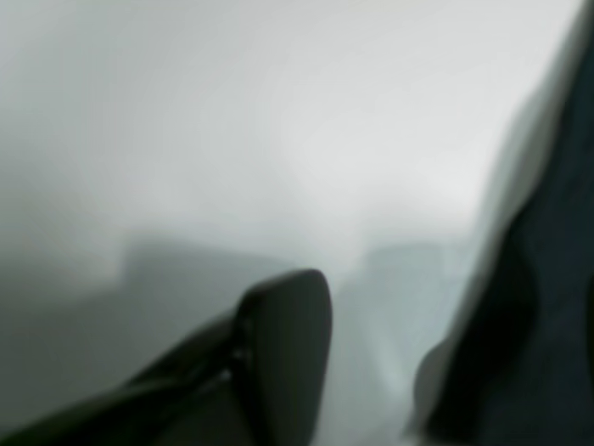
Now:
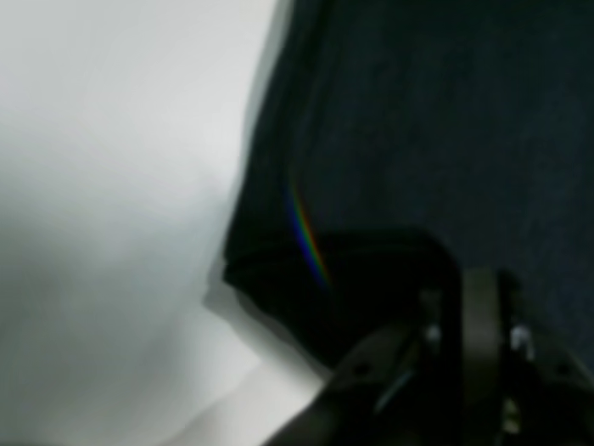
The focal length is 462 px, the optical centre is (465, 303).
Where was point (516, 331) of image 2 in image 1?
on the gripper
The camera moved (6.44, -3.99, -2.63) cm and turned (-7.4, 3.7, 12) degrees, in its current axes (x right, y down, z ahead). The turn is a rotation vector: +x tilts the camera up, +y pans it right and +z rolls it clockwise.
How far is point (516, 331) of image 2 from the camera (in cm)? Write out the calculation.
In image 1: it moves with the camera, so can't triangulate
Depth by eye ≈ 9.6 cm
